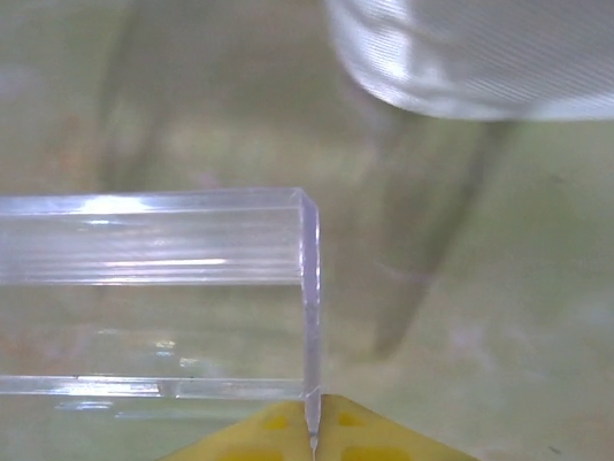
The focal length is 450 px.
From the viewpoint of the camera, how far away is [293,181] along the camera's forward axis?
14.3cm

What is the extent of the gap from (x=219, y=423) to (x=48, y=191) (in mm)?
98

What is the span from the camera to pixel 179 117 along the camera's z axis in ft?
0.48

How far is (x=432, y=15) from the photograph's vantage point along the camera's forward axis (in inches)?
5.29

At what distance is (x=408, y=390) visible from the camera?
139mm

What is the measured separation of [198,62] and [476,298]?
4.57 inches

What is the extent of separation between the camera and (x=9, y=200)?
6.04 inches

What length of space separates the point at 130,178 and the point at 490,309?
0.12 meters

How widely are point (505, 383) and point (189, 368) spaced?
101 mm

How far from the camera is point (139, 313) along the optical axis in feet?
0.49

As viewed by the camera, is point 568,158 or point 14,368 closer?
point 568,158

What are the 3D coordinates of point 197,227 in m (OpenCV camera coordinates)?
(-0.036, -0.001, 0.145)

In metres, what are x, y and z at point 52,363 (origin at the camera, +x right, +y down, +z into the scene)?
(-0.089, 0.047, 0.153)

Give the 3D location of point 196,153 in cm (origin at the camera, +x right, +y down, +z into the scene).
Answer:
(-3.6, -2.5, 14.7)

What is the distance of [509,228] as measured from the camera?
0.446 ft

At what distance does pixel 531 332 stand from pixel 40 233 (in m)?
0.16

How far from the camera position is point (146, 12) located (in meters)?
0.15

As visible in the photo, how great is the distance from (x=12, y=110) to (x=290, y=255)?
11.0 centimetres

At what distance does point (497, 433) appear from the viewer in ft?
0.45
